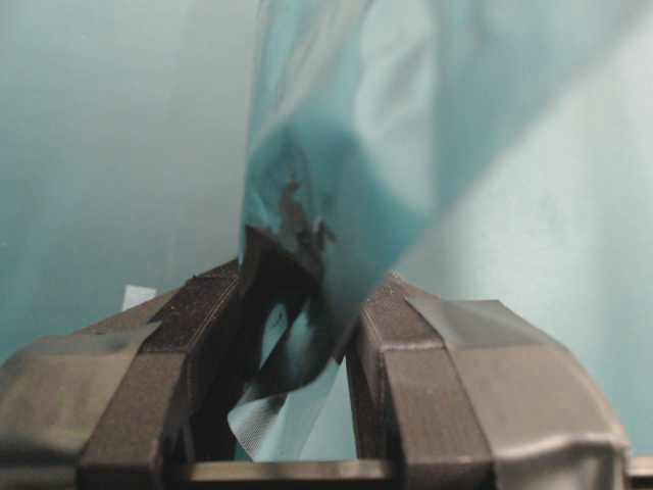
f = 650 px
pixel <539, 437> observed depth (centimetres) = 6.6
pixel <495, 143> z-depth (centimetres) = 20.9
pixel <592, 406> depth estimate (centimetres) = 6.9
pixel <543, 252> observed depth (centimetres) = 18.0
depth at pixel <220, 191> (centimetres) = 17.7
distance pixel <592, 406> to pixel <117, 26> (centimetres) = 18.4
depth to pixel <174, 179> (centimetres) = 17.7
